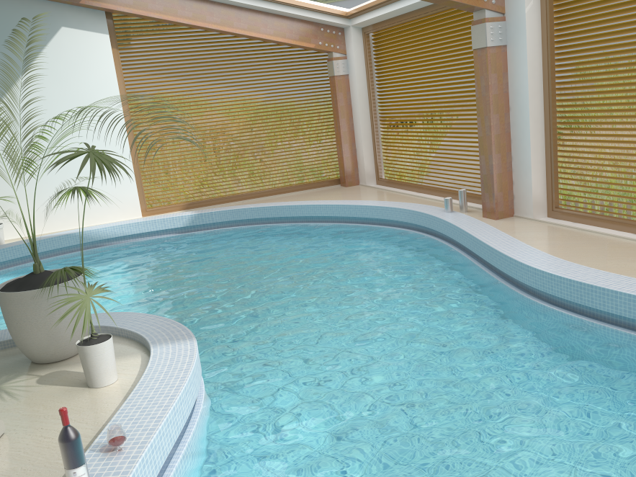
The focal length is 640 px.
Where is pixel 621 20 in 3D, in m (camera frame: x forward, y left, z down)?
(6.91, -3.30, -2.37)

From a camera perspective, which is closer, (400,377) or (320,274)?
(400,377)

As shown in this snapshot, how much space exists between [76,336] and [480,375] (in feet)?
10.3

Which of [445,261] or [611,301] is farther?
[445,261]

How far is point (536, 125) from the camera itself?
25.9 feet

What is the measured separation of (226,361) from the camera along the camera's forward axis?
5.41 metres

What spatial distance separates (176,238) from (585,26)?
7.07 metres

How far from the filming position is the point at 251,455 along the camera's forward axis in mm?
3893

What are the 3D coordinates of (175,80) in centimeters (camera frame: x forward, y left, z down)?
(1220, 269, -299)

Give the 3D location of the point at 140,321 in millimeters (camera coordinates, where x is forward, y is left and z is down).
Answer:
(5644, 1562, 732)

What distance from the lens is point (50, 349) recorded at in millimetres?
5029

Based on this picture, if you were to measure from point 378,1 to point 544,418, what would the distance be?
8451mm

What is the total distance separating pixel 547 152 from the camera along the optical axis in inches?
314

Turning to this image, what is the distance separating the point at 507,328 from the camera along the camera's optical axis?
5.36 meters

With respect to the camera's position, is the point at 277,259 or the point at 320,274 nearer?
the point at 320,274

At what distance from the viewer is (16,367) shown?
202 inches

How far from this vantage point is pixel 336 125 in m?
12.9

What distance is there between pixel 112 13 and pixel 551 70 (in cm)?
766

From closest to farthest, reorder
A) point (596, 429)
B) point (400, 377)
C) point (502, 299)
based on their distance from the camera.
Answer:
point (596, 429) < point (400, 377) < point (502, 299)

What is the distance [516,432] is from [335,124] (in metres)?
9.79

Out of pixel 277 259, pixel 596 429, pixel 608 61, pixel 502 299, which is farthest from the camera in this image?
pixel 277 259

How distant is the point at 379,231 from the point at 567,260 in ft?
12.5

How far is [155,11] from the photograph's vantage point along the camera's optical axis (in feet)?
36.6
